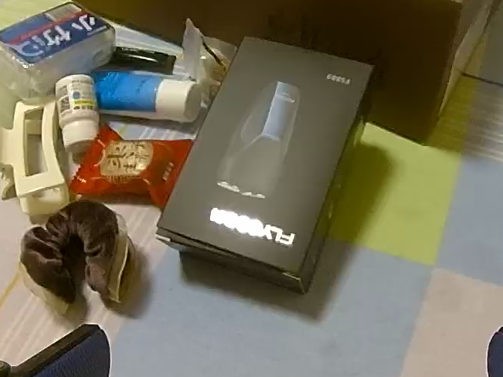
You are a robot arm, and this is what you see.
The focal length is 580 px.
To reach the black box located at column 269, row 161, the little bottle would have to move horizontally in the image, toward the right.
Horizontally in the image, the blue tube is, relative to the black box located at column 269, row 161, to the left.
With the red candy as the reference, the swab box located at column 53, row 43 lies to the left in the picture.
The black box located at column 269, row 161 is the target; the vertical direction the swab box located at column 53, row 43 needs to travel in the image is down.
To reach the white clip, the blue tube would have to move horizontally in the image, toward the left.
The way the little bottle must go, vertically in the frame, to land at the soft scrunchie is down.
